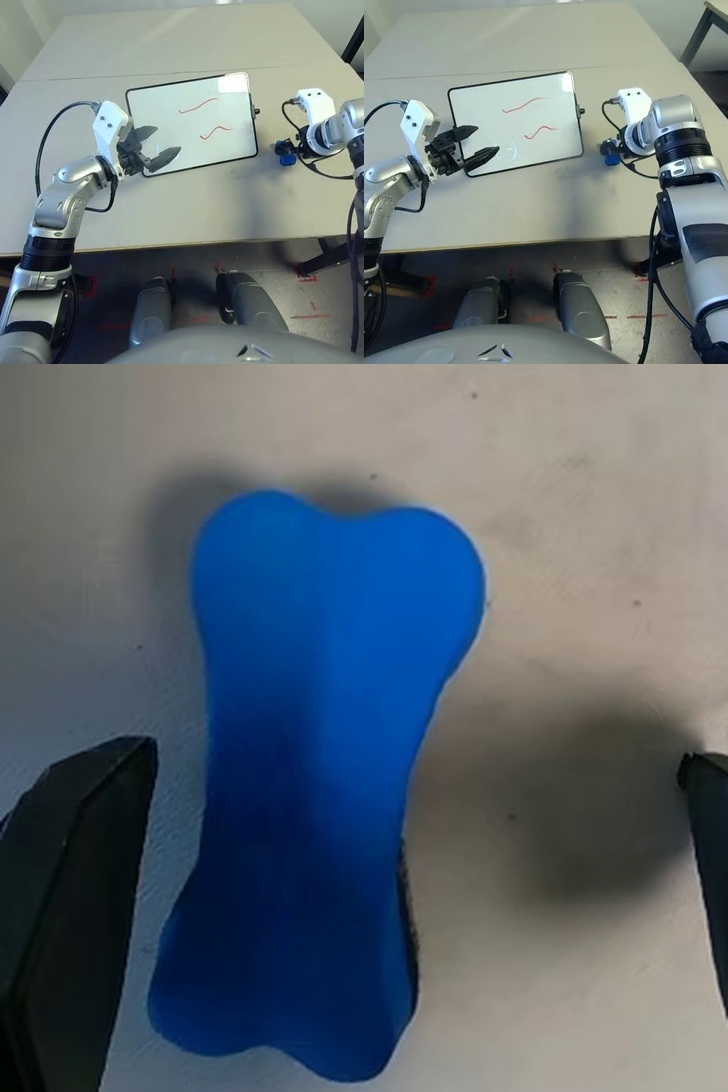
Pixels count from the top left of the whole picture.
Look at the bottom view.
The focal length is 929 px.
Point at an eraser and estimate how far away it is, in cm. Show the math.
Position in the image: (315, 780)
Edge pixels: (279, 1050), (345, 514)
Size in the image = sqrt((345 - 279)^2 + (1050 - 514)^2) = 540 px
Physical size: about 7.8 cm
Distance from the camera = focal length * physical size / size in the image = 929 * 7.8 / 540 = 13.4 cm
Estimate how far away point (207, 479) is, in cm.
13.8
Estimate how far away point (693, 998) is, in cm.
15.3
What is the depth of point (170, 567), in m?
0.140
